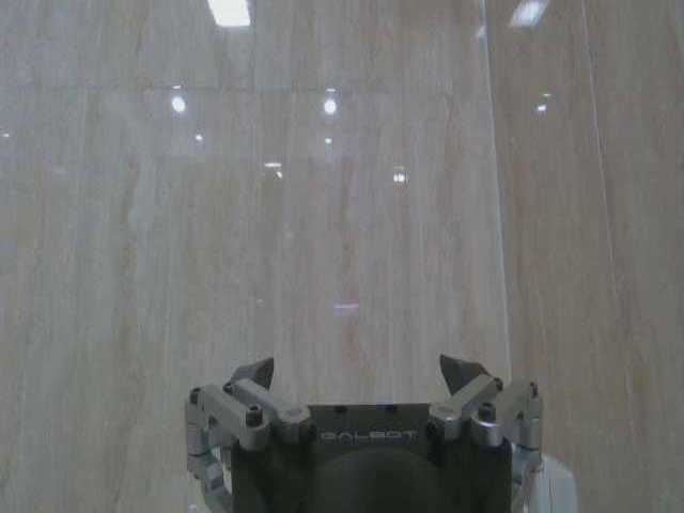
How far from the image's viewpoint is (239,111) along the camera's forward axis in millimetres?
668

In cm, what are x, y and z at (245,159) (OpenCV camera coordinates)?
(-18.9, -14.6, 65.7)

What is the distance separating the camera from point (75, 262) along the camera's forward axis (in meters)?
0.615

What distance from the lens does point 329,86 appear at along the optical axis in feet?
2.251

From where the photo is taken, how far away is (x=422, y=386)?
619 mm

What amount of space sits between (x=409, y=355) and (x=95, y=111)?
26.93 inches

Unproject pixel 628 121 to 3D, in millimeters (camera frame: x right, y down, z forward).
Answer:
(331, -123, 398)

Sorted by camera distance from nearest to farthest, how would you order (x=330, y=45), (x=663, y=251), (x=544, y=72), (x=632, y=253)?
(x=663, y=251) < (x=632, y=253) < (x=544, y=72) < (x=330, y=45)

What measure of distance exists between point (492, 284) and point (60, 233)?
2.619 feet

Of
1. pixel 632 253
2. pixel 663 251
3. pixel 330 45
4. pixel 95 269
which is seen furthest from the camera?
pixel 330 45

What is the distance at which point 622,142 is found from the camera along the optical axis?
406 millimetres

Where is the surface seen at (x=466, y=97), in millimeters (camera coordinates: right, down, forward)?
(249, -252, 703)

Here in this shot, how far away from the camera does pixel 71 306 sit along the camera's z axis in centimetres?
60.5

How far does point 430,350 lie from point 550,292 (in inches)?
8.21

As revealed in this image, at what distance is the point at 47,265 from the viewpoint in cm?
61.3

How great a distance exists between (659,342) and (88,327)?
82.2cm

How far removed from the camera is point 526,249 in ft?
1.980

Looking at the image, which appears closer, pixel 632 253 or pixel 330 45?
pixel 632 253

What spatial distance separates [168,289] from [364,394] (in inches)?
14.93

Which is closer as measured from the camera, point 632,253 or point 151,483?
point 632,253

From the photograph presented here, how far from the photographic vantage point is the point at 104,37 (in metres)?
0.671

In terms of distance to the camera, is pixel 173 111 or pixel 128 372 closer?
pixel 128 372

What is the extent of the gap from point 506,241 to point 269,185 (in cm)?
45.8
